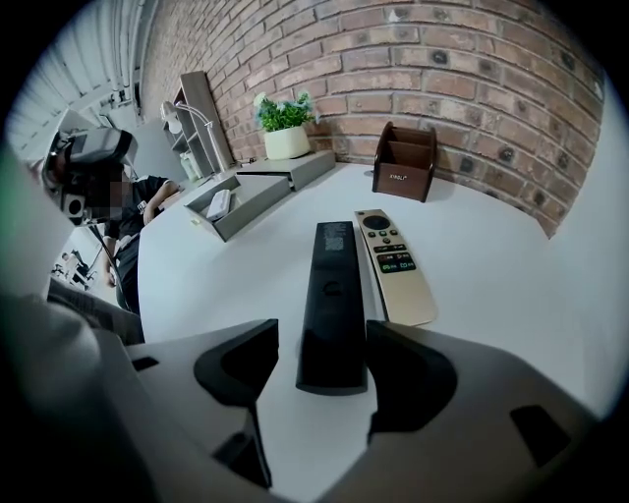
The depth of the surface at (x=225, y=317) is 139 millimetres.
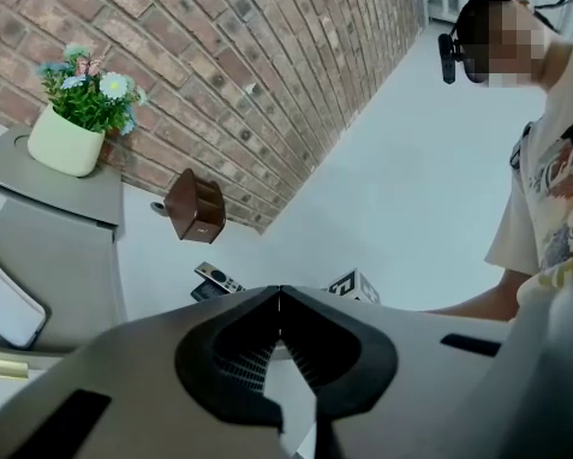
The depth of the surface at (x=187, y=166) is 446 millimetres.
